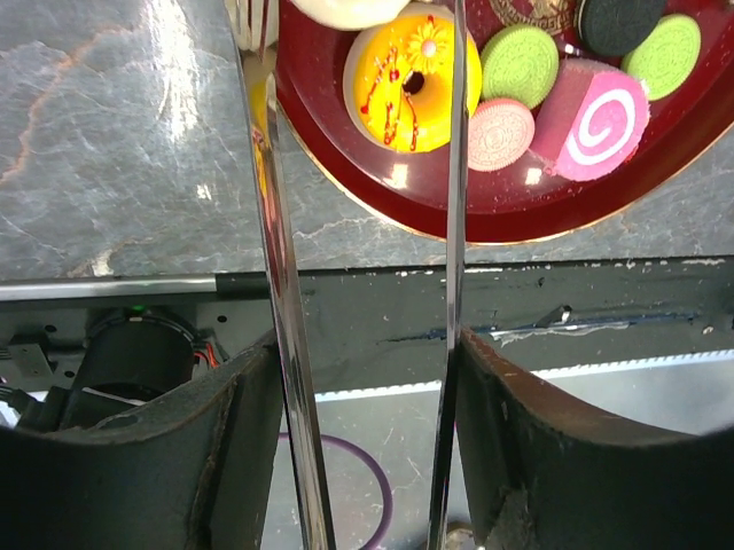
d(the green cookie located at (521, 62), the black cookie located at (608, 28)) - 4.6 centimeters.
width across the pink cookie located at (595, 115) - 5.6 centimeters.
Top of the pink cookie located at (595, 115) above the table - 4.0 centimeters.
